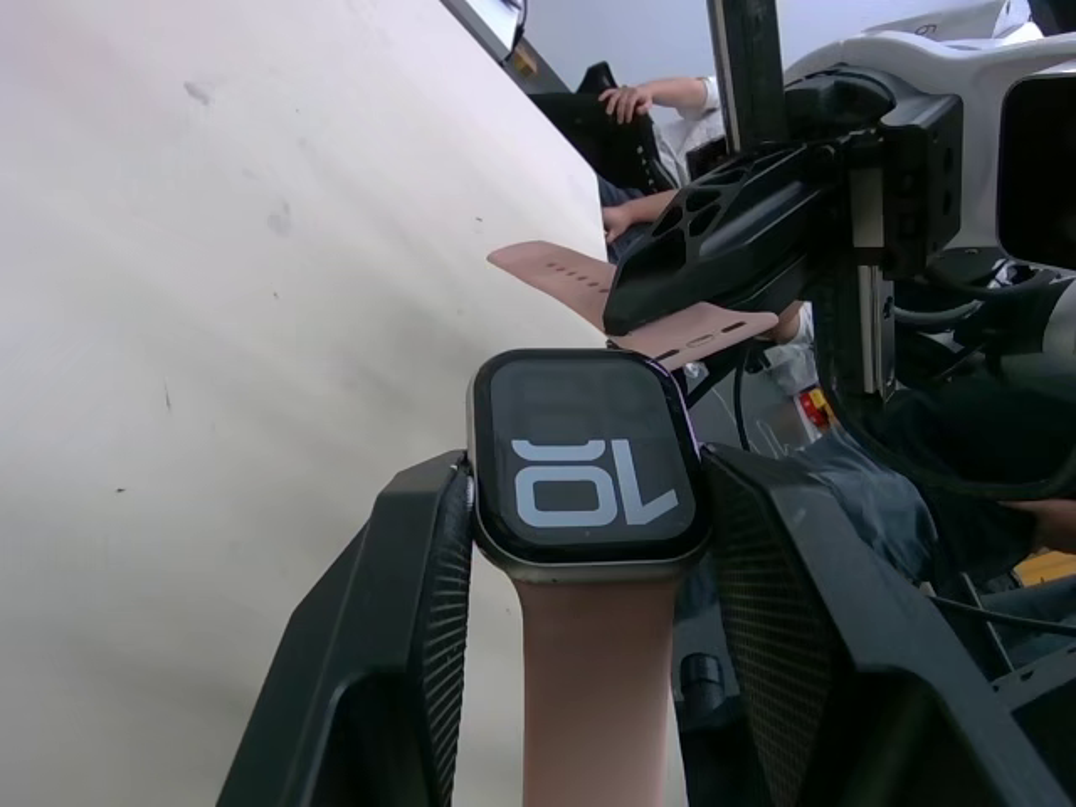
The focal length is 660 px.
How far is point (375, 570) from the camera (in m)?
0.067
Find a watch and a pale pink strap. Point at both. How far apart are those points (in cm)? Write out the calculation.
Watch: at (592, 516), depth ≈ 9.1 cm
Pale pink strap: at (596, 639), depth ≈ 9.2 cm
Gap in the image plane ≈ 1.7 cm
Depth gap = 9.2 − 9.1 = 0.1 cm
Distance = √(gap in the image plane² + depth gap²) = √(1.7² + 0.1²) = 1.7 cm
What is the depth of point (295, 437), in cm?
19.5
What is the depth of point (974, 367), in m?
0.346
